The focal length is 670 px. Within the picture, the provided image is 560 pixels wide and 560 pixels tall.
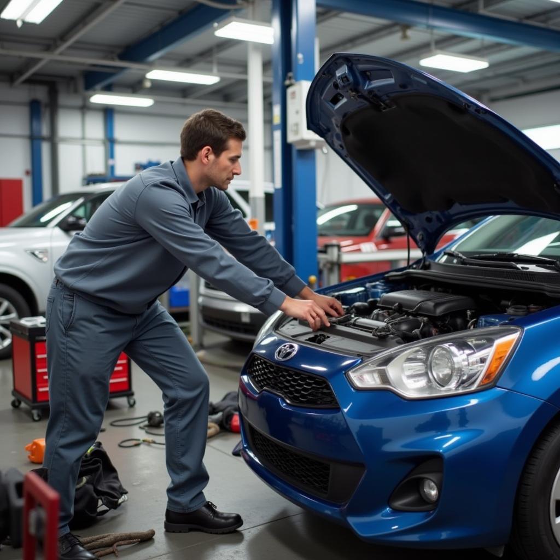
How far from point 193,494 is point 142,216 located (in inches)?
44.6

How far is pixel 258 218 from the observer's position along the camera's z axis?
7309mm

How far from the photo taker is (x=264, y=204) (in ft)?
25.2

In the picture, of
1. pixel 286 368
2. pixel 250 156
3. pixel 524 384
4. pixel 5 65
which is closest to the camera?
pixel 524 384

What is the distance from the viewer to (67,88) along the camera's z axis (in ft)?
52.5

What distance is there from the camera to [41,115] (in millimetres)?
15758

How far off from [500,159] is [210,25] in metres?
8.47

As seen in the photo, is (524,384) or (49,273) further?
(49,273)

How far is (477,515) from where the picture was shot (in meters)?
1.96

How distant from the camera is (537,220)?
332 cm

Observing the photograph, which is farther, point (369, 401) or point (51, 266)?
point (51, 266)

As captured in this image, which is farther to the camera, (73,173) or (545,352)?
(73,173)

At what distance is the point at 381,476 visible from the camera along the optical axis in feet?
6.59

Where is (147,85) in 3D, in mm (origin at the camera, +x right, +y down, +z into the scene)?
(-2837, -4176, 14492)

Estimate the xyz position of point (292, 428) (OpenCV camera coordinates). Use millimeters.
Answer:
(43, 493, 2242)

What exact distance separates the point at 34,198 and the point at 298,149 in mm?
11222

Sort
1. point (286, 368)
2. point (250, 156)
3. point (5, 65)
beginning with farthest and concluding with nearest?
1. point (5, 65)
2. point (250, 156)
3. point (286, 368)

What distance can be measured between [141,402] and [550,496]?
3.30m

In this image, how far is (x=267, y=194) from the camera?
8.10 meters

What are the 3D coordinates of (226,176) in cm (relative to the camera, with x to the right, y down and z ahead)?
(-21, -40, 258)

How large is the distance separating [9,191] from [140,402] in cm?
1198

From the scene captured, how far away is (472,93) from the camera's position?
17359 millimetres

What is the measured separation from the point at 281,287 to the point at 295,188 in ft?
10.9
